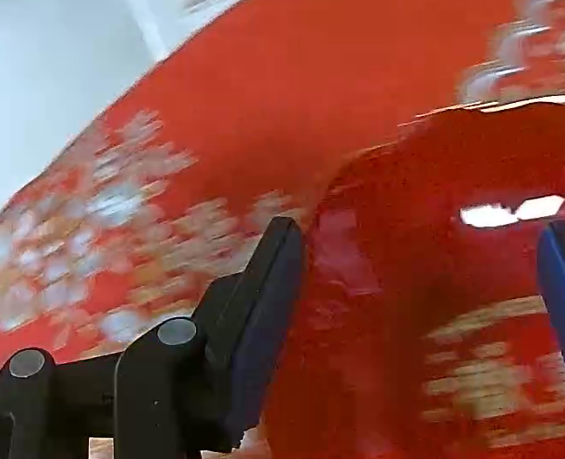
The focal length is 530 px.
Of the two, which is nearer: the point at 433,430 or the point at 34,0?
the point at 433,430

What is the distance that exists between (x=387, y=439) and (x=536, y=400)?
0.185 ft

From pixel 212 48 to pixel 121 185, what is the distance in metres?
0.108

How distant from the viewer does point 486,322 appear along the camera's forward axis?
19.7cm

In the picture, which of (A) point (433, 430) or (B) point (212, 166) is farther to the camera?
(B) point (212, 166)

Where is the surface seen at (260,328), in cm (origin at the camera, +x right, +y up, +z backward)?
(-0.4, -1.8, -9.6)

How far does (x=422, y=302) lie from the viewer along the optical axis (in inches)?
8.07

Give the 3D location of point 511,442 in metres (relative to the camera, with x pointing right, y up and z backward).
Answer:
(0.076, -0.081, -0.171)

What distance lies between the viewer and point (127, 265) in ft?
0.797

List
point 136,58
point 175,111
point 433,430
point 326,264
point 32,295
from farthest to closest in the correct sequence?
point 136,58, point 175,111, point 32,295, point 326,264, point 433,430

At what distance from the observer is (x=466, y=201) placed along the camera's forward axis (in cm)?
20.3

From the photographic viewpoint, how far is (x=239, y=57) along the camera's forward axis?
1.011 feet

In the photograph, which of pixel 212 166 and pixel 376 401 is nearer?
pixel 376 401

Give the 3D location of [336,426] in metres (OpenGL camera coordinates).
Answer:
(0.016, -0.073, -0.188)

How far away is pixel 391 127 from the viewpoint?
0.851 feet

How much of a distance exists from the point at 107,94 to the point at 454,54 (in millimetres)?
1340

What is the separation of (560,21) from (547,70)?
0.051 meters

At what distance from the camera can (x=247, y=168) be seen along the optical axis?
262 mm

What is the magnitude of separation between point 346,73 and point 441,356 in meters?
0.166

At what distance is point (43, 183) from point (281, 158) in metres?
0.136

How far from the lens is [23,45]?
5.485 ft

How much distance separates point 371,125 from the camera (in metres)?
0.263

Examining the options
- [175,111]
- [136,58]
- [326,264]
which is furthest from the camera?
[136,58]
